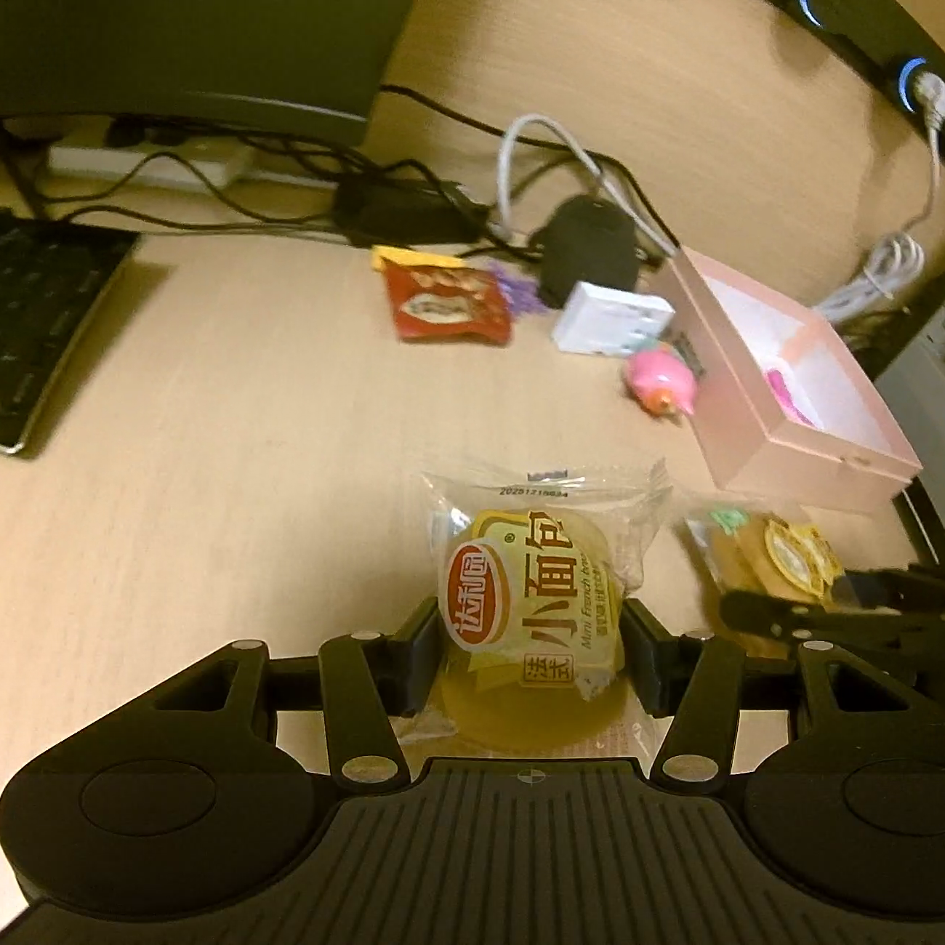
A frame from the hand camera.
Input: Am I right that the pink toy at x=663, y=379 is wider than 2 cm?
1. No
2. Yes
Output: 2
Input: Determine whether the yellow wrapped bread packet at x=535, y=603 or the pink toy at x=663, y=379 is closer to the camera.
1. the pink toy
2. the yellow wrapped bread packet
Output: 2
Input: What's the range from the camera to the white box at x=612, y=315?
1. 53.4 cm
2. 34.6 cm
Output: 2
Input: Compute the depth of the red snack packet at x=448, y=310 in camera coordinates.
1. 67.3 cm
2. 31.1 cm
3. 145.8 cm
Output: 2
